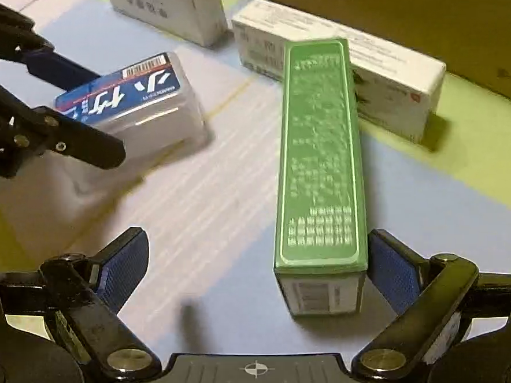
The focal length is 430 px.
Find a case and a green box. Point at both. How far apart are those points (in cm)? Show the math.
Case: pixel (135, 102), depth ≈ 21.6 cm
Green box: pixel (317, 160), depth ≈ 14.1 cm
Gap across the image ≈ 8.5 cm
Depth gap = 21.6 − 14.1 = 7.5 cm
Distance = √(gap across the image² + depth gap²) = √(8.5² + 7.5²) = 11.3 cm
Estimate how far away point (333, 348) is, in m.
0.160
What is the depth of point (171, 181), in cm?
22.8
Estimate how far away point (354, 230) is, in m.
0.121
